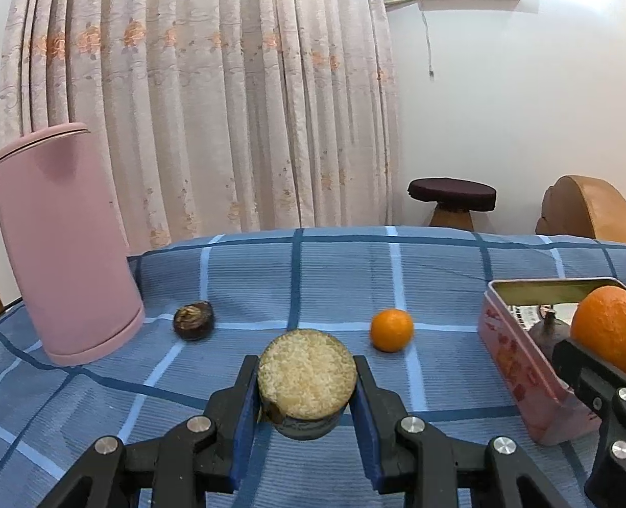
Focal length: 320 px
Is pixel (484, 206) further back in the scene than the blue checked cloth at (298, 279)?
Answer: yes
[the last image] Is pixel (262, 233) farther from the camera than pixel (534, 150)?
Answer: no
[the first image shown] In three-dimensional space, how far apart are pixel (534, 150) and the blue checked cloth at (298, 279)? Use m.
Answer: Pixel (534, 150) and the blue checked cloth at (298, 279) are 2.46 metres apart.
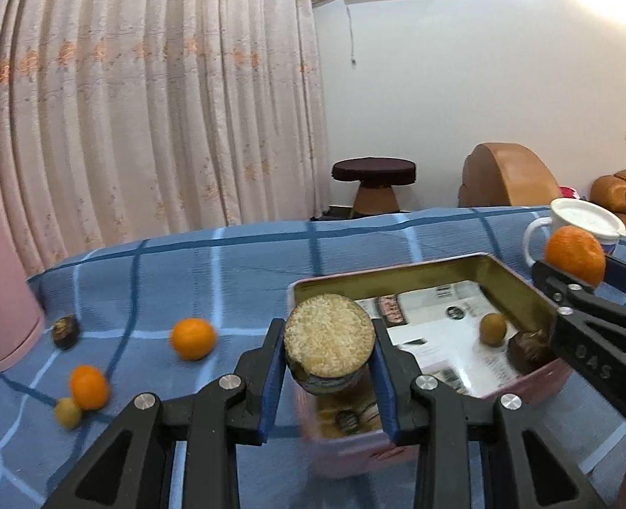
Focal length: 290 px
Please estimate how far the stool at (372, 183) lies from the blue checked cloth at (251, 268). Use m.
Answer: The distance of the stool at (372, 183) from the blue checked cloth at (251, 268) is about 1.82 metres.
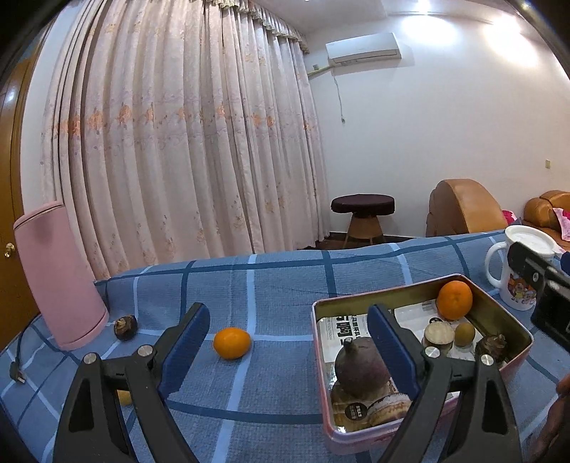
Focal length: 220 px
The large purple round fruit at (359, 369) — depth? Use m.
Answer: Measured from the camera, the large purple round fruit at (359, 369) is 0.14 metres away.
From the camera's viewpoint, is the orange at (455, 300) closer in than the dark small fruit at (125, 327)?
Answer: yes
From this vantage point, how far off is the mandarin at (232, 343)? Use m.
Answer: The range from the camera to the mandarin at (232, 343) is 0.21 metres.
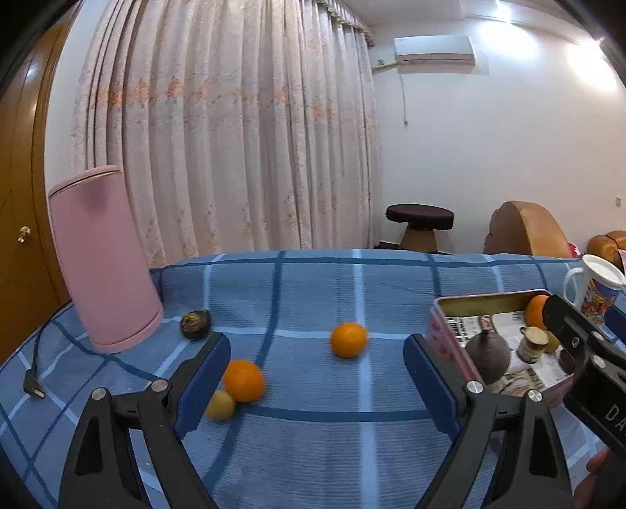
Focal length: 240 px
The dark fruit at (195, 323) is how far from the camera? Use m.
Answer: Relative to the camera, the dark fruit at (195, 323) sits at a depth of 0.26 metres.
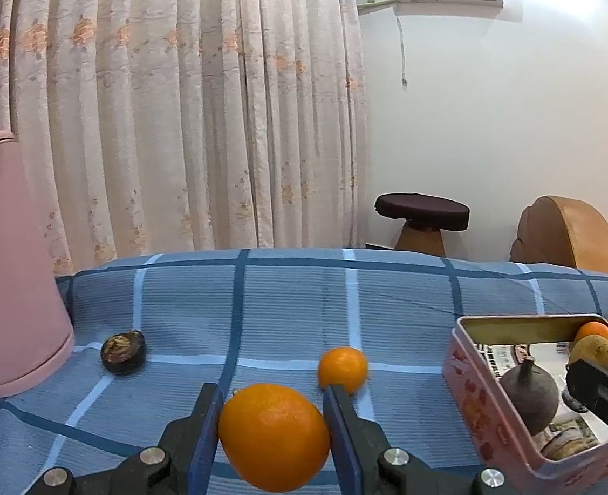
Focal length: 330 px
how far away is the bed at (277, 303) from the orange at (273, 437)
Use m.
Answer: In the real scene, the orange at (273, 437) and the bed at (277, 303) are separated by 0.21 metres, point to point.
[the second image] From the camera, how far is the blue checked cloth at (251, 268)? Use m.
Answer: The camera's distance to the blue checked cloth at (251, 268) comes out to 0.29 metres.
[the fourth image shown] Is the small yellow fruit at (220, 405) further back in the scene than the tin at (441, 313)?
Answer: no
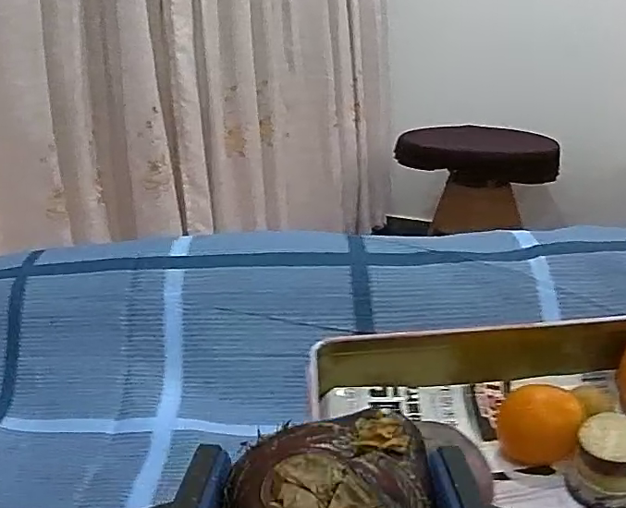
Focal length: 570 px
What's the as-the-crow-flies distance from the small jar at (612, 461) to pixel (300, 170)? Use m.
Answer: Measured in 3D, the distance from the small jar at (612, 461) to pixel (300, 170) is 1.94 metres.
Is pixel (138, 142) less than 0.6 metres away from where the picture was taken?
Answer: no
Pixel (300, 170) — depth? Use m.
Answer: The camera depth at pixel (300, 170) is 2.09 metres.
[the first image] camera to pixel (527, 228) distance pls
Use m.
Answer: Looking through the camera, pixel (527, 228) is about 2.12 metres away.
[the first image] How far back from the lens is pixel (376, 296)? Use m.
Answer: Pixel (376, 296) is at a depth of 0.31 metres.
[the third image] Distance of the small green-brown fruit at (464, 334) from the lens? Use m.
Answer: The range from the camera to the small green-brown fruit at (464, 334) is 0.16 metres.
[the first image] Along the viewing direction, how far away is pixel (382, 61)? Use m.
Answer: The camera is separated from pixel (382, 61) by 2.00 metres.
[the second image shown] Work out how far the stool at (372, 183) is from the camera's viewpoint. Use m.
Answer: By my estimate, the stool at (372, 183) is 1.97 metres from the camera.
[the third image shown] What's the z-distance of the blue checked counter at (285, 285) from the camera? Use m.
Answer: Relative to the camera, the blue checked counter at (285, 285) sits at a depth of 0.28 metres.
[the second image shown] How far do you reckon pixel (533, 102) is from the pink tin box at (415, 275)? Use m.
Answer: Measured point to point, pixel (533, 102) and the pink tin box at (415, 275) are 2.44 metres apart.
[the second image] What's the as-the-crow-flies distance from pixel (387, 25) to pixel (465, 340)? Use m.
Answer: The real-world distance between pixel (387, 25) and pixel (465, 340) is approximately 2.58 metres.
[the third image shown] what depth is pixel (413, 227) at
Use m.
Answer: The camera is separated from pixel (413, 227) by 2.20 metres.
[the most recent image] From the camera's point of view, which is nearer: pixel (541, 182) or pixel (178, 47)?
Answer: Checking pixel (541, 182) against pixel (178, 47), the one with less depth is pixel (178, 47).
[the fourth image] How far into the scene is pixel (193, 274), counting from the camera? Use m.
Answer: By my estimate, pixel (193, 274) is 0.33 metres from the camera.
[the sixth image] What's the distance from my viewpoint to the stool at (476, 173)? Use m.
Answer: The stool at (476, 173) appears at a camera distance of 1.97 metres.
